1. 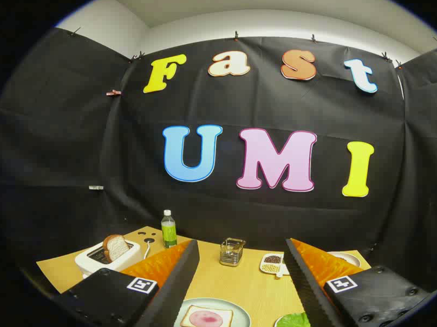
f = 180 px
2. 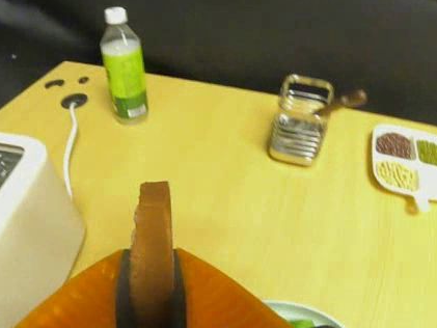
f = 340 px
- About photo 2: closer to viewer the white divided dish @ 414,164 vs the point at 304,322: The point at 304,322.
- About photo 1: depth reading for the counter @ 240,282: 476 mm.
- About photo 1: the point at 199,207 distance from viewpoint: 890 mm.
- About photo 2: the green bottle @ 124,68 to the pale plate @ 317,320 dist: 474 mm.
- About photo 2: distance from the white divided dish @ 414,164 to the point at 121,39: 513 mm.
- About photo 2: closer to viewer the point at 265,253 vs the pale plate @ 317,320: The pale plate @ 317,320.
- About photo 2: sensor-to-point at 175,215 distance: 438 mm.
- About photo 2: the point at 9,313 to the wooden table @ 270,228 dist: 312 mm.
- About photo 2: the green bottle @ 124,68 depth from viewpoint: 495 mm.
